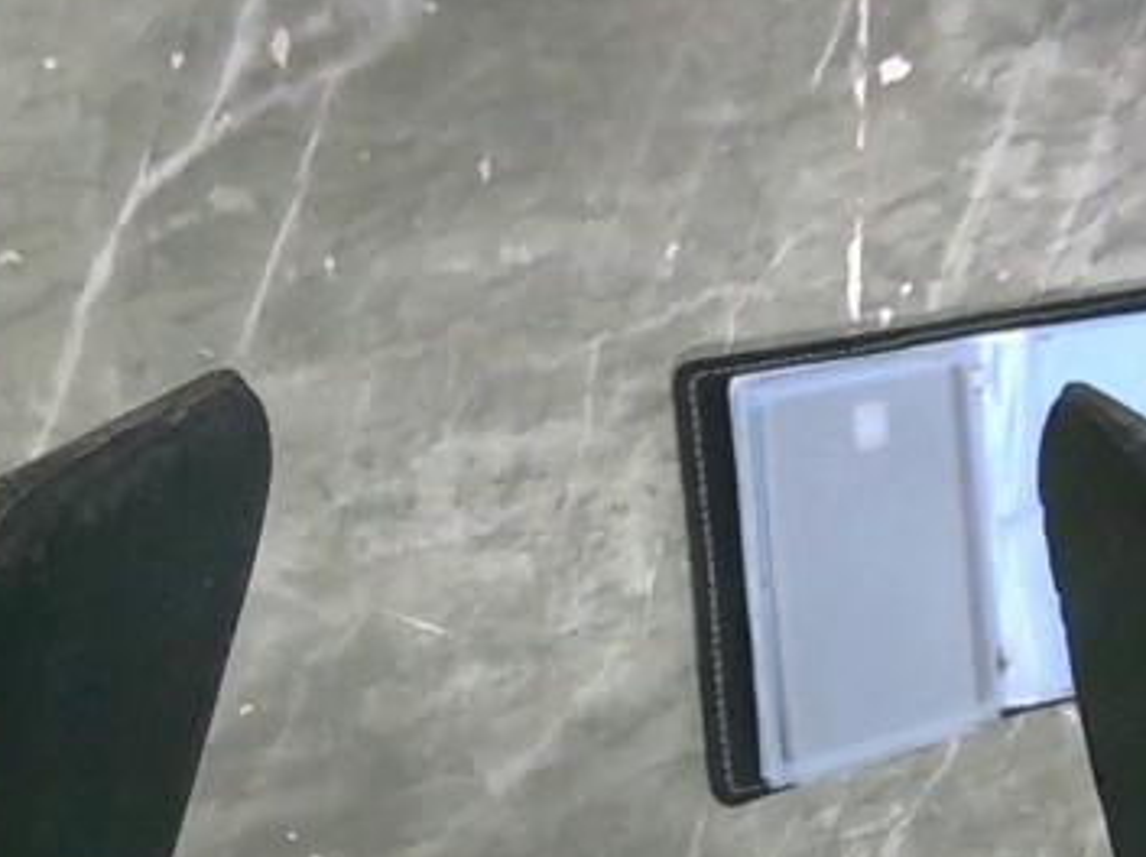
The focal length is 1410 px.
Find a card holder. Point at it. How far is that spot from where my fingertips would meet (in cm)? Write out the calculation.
Where the fingertips would meet: pixel (646, 397), depth ≈ 14.9 cm
Card holder: pixel (874, 595), depth ≈ 33.2 cm
Forward = object depth − fingertip depth = 33.2 − 14.9 = 18.3 cm
Right of the fingertips ≈ 4.7 cm
Down from the fingertips ≈ 6.9 cm
Straight-line distance = √(forward² + right² + down²) = √(18.3² + 4.7² + 6.9²) = 20.1 cm
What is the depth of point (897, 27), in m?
0.345
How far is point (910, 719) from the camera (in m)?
0.338
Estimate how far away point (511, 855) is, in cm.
30.6
